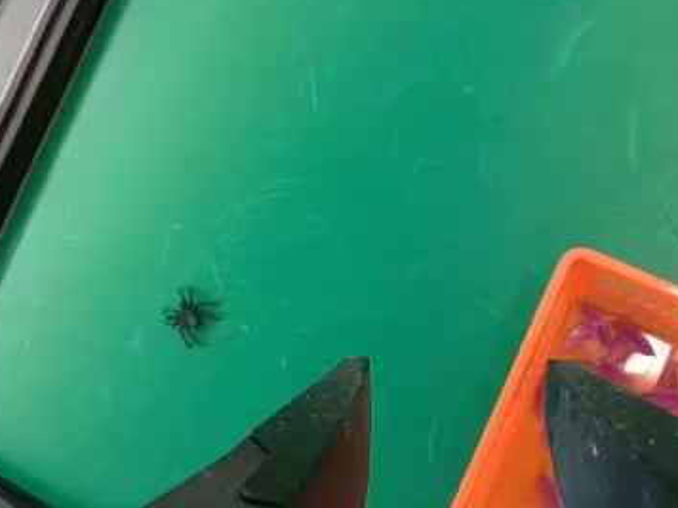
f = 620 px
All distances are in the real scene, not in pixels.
Between pixel x=366, y=122 and pixel x=37, y=212, the distance is 20.7 centimetres.
The scene depth at pixel x=366, y=122 is 33.9 centimetres.
The estimated depth of pixel x=37, y=212 from the camera is 39.0 centimetres.
Between pixel x=644, y=117 and pixel x=223, y=151, the one that lies farther from the camera is pixel x=223, y=151.
